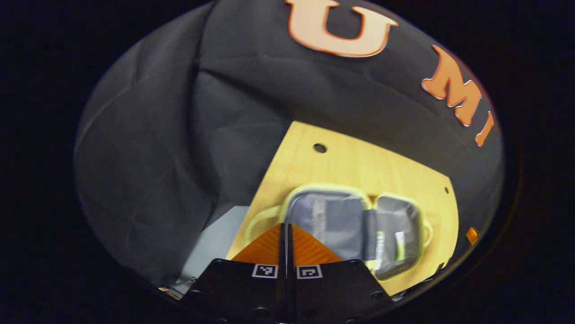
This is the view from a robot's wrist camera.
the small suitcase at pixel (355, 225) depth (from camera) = 30.8 cm
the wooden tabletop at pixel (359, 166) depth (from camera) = 52.3 cm
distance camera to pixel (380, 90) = 35.0 cm
